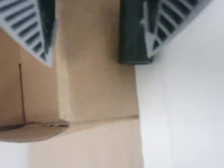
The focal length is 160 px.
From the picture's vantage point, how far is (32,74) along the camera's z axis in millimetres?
148
